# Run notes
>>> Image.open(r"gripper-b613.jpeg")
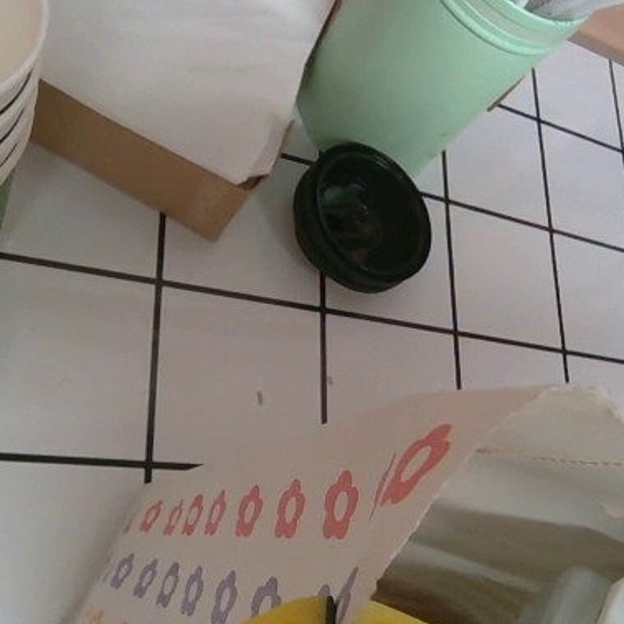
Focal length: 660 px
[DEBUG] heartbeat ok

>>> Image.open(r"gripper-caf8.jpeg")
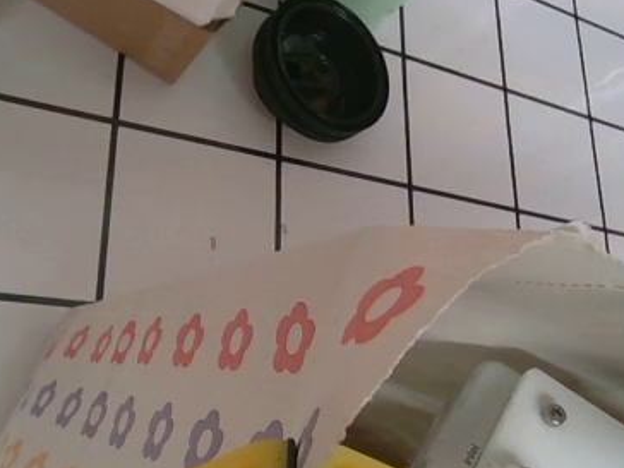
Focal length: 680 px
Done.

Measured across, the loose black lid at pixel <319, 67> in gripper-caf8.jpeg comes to 8.9 cm.
